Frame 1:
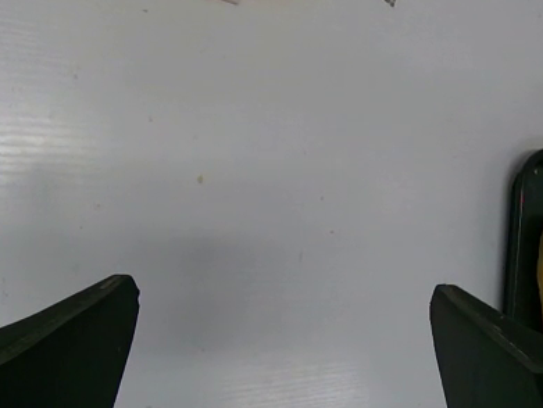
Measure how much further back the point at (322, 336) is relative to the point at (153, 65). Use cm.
Roughly 5.4 centimeters
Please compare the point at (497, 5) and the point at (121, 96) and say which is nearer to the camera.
The point at (121, 96)
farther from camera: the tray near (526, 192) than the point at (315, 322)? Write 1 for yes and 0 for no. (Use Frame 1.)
1
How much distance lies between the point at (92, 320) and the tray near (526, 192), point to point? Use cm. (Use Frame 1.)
Roughly 43.6 centimeters
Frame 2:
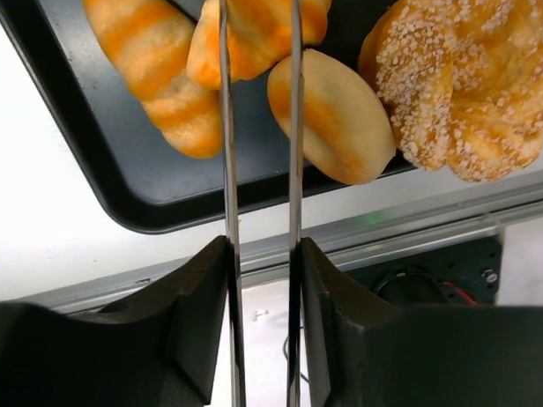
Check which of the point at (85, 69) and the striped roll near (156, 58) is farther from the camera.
The point at (85, 69)
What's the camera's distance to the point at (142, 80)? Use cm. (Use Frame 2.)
Roughly 21.4 centimeters
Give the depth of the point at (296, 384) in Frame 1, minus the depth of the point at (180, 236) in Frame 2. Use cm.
8.7 centimeters
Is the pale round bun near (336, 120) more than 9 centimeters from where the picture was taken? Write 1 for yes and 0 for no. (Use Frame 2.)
1
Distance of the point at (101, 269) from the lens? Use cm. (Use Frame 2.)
Roughly 32.0 centimeters
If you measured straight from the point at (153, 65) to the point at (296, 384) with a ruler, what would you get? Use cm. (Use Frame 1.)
Roughly 24.2 centimeters
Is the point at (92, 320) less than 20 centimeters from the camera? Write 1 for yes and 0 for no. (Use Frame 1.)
1
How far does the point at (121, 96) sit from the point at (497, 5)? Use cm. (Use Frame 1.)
Roughly 32.2 centimeters
